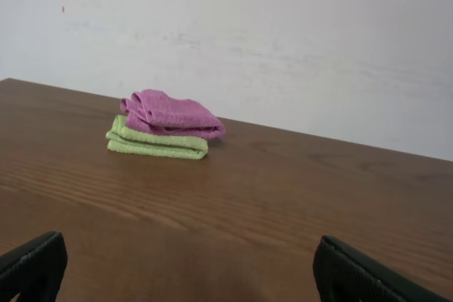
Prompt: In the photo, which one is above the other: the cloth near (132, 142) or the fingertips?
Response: The cloth near (132, 142).

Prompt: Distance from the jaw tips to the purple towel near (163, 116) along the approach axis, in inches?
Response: 13.0 in.

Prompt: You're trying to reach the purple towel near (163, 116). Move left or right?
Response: Left.

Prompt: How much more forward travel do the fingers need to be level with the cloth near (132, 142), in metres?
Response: 0.328 m.

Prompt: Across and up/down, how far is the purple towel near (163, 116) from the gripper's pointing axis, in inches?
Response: Left 1.5 in, down 2.5 in.

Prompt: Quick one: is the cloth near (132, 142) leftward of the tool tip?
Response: Yes.

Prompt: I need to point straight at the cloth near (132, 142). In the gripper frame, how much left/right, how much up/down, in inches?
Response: Left 3.5 in, down 4.2 in.

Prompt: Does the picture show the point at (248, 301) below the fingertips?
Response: Yes.

